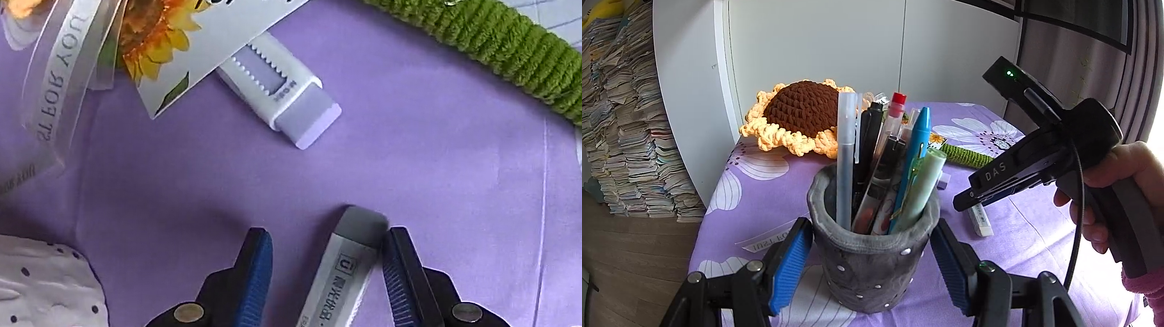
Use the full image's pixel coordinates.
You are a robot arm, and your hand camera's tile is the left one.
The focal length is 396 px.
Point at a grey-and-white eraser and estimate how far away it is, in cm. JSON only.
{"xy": [332, 307], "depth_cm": 11.8}
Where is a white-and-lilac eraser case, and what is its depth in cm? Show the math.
Pixel: (281, 89)
Endpoints: (257, 115), (306, 66)
Size in the image = √((306 - 257)² + (115 - 66)²) = 69 px
True size ≈ 2.4 cm
Distance from the camera = focal length × true size / size in the image = 396 × 2.4 / 69 = 13.8 cm
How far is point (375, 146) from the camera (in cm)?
13.8
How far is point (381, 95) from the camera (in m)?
0.14
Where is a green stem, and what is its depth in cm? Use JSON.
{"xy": [492, 25], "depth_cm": 11.5}
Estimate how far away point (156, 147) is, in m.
0.16
